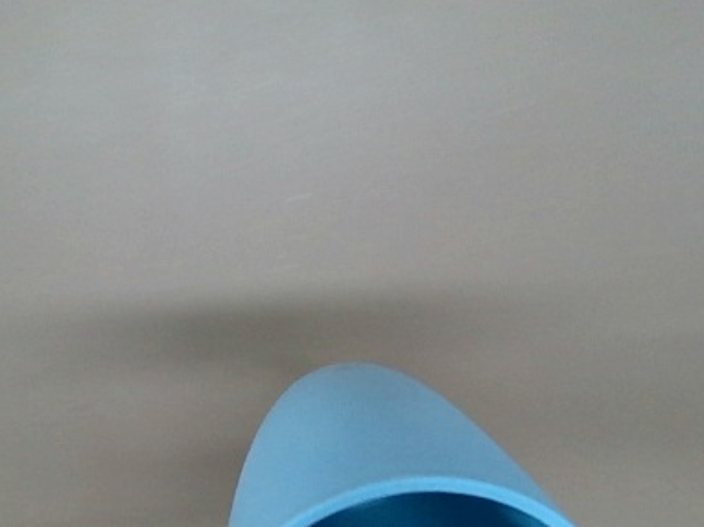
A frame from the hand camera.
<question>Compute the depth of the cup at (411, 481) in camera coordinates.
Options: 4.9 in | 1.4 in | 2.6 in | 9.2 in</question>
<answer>4.9 in</answer>
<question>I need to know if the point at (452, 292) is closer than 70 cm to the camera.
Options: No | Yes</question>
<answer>Yes</answer>
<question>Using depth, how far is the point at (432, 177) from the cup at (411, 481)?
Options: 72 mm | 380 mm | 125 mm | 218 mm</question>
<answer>218 mm</answer>
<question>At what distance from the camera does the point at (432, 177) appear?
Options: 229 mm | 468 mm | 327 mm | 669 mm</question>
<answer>327 mm</answer>
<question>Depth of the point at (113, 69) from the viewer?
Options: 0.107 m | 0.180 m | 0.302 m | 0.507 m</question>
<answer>0.302 m</answer>
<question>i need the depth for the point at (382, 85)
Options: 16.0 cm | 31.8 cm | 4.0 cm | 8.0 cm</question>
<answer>31.8 cm</answer>
